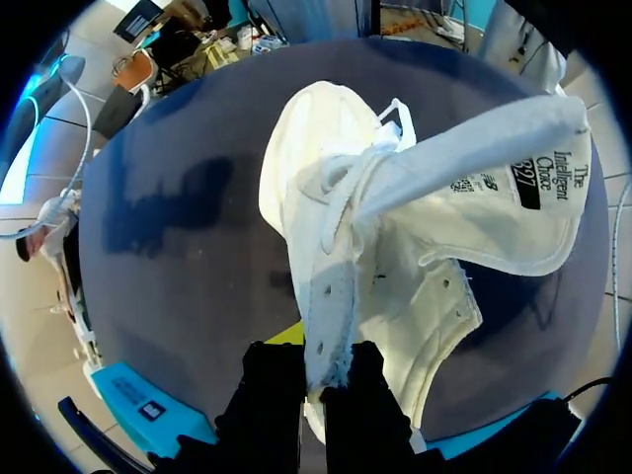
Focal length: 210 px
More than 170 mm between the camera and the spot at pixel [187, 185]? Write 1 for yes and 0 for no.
1
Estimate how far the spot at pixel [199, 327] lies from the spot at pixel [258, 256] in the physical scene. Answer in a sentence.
They're about 149 mm apart.
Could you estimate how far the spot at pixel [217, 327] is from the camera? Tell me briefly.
Roughly 242 mm.
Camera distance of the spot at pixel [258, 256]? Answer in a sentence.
The spot at pixel [258, 256] sits about 227 mm away.
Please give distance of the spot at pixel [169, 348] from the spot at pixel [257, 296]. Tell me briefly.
Roughly 233 mm in a straight line.
